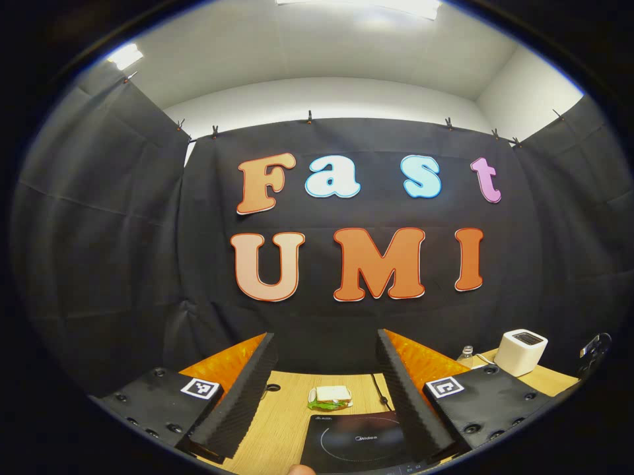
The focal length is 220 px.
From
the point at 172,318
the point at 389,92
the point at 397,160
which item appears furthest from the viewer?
the point at 389,92

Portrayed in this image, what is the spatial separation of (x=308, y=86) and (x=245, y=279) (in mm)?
2065

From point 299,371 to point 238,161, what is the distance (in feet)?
3.674

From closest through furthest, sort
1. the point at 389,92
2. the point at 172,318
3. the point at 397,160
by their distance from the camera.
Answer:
the point at 172,318, the point at 397,160, the point at 389,92

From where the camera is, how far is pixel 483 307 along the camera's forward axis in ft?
2.043

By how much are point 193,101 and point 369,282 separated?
126.27 inches

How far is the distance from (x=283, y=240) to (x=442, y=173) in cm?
75.6

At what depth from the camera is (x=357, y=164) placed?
2.677ft

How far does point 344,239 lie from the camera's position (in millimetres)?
772

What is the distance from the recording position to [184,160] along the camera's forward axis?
2.904 feet

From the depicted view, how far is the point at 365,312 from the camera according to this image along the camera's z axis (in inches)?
29.35

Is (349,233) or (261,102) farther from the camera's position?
(261,102)

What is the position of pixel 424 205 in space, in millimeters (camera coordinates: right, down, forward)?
(431, -147, 758)

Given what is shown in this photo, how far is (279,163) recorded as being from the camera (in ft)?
2.819

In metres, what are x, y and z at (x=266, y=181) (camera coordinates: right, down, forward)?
(-0.215, -0.269, 0.851)

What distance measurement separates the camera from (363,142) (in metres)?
0.835

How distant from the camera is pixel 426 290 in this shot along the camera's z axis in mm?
706

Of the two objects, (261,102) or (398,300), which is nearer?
(398,300)

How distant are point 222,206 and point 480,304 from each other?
3.967 feet

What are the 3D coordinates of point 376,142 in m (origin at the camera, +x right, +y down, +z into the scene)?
(0.264, -0.480, 0.827)

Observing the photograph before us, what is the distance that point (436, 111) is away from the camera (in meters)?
1.441

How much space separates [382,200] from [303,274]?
0.441 m

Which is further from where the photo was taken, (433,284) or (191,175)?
(191,175)
